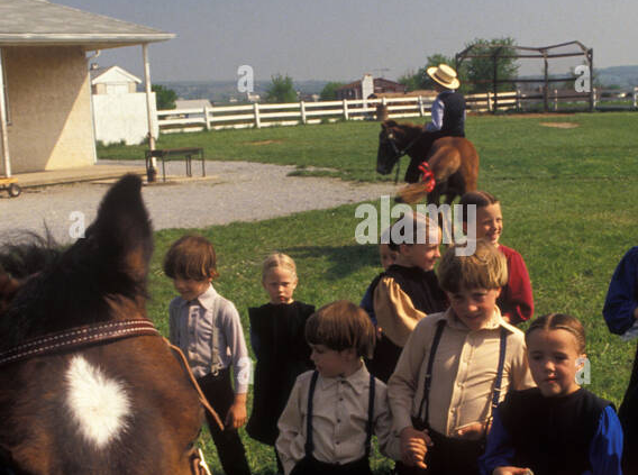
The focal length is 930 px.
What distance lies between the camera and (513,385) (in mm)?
3953

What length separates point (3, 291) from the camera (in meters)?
2.29

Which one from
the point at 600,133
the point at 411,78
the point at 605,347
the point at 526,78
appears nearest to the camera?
the point at 605,347

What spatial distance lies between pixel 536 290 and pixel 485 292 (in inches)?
258

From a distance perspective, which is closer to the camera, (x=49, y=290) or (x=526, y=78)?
(x=49, y=290)

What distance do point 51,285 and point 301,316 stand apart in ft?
10.7

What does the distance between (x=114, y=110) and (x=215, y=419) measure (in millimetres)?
45093

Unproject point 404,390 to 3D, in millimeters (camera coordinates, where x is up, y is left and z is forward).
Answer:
(-668, -376, 4040)

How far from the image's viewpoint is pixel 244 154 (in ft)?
98.6

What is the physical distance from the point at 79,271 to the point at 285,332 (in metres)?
3.15

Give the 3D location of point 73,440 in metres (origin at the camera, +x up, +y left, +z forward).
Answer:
(-0.40, 0.47, 1.85)

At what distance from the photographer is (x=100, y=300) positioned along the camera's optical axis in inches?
87.2

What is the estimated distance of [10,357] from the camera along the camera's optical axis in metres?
2.04

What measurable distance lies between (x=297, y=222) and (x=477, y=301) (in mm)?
11931

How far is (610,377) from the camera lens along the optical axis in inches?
280

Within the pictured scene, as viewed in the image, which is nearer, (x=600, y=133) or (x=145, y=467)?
(x=145, y=467)

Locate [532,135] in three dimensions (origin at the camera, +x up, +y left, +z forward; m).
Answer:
(3.68, -7.71, 33.23)

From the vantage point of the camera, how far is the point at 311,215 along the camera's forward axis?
16.6 meters

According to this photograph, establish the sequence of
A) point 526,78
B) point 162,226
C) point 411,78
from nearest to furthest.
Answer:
point 162,226 < point 526,78 < point 411,78

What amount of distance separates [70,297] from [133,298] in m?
0.15

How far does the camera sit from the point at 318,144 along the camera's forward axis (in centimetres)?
3206

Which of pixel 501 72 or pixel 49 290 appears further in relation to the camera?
pixel 501 72

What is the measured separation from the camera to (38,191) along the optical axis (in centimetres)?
2177
